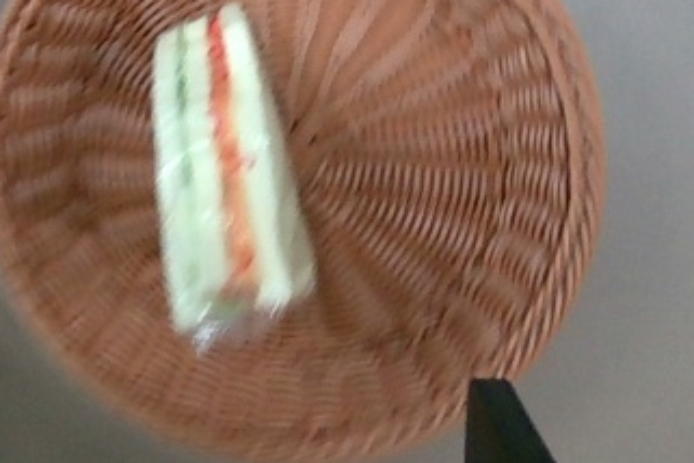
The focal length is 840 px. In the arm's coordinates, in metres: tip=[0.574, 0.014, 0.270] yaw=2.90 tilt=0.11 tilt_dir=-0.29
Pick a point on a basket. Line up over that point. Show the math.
Basket: at (457, 133)
Going straight down, the gripper lands at: (319, 143)
Gap right in the picture ≈ 0.067 m
Gap up in the picture ≈ 0.005 m
Picture right, in the arm's axes = (cos(yaw), sin(yaw)) = (cos(2.90), sin(2.90)) = (-0.971, 0.239)
Picture up, in the arm's axes = (-sin(yaw), cos(yaw)) = (-0.239, -0.971)
Move = gap right · picture right + gap up · picture up = 0.067 · (-0.971, 0.239) + 0.005 · (-0.239, -0.971) = (-0.066, 0.011) m
Target = tip + move = (0.574, 0.014) + (-0.066, 0.011) = (0.508, 0.025) m
Distance to move = √((-0.066)² + 0.011²) = 0.067 m
Lined up before the move (within 0.02 m)? 0.067 ≥ 0.02, so no
